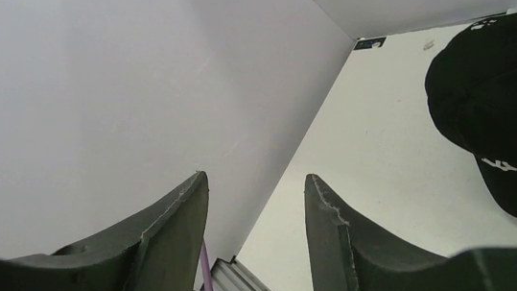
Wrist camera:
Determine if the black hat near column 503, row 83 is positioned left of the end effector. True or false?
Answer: False.
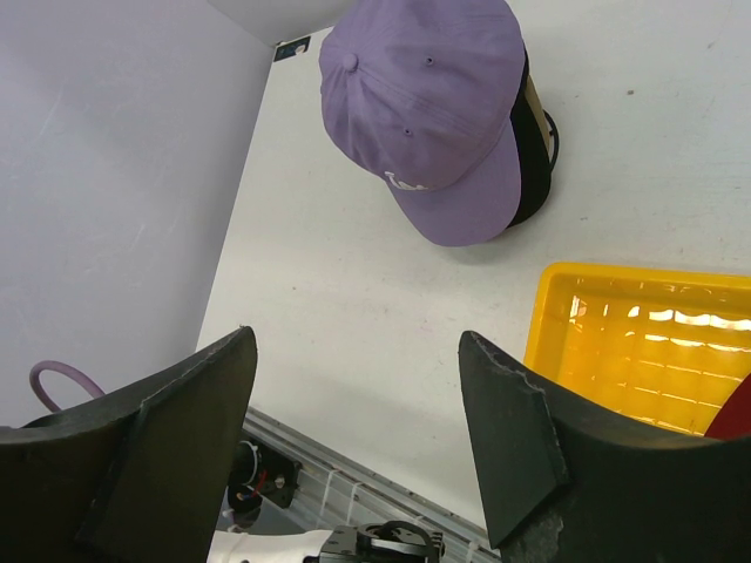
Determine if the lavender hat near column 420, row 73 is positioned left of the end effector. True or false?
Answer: False.
